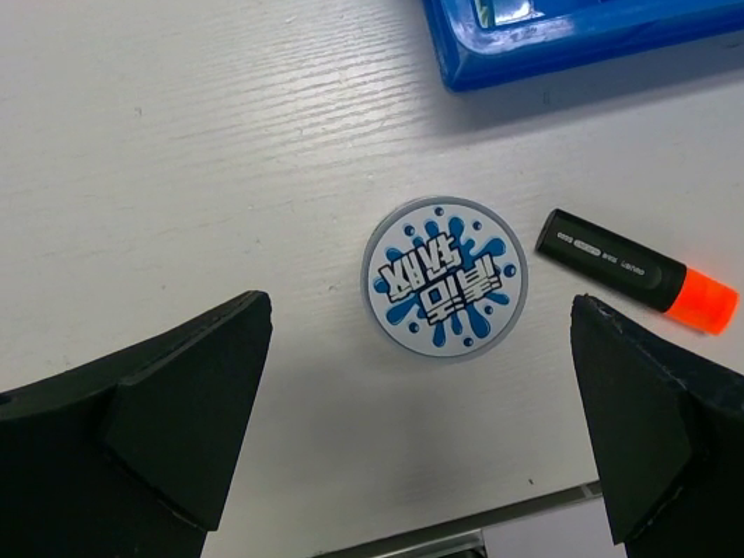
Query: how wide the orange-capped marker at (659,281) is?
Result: ~1.0 inches.
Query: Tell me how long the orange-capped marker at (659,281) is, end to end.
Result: ~4.2 inches.
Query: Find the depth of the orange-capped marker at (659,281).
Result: ~10.7 inches.
